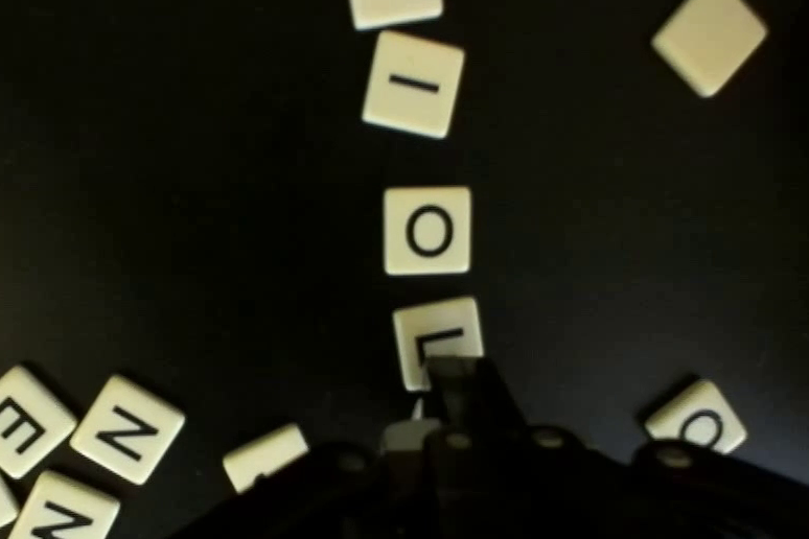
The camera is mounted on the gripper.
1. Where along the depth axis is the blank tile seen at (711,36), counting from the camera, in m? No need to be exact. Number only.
0.17
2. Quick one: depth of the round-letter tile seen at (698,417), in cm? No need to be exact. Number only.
18
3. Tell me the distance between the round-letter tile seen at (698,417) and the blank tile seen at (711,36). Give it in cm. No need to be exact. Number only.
9
